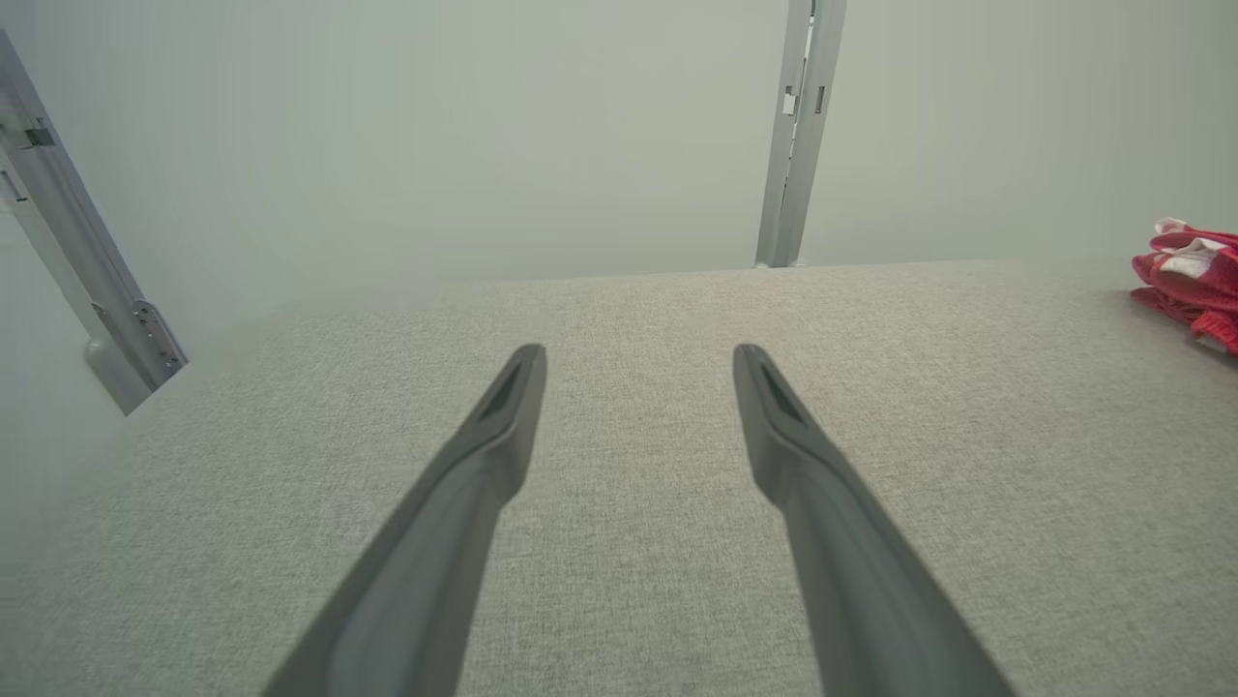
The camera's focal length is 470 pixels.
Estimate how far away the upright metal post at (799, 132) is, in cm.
70.5
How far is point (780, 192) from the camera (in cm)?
71.7
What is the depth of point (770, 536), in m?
0.206
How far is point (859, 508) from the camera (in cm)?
6.8
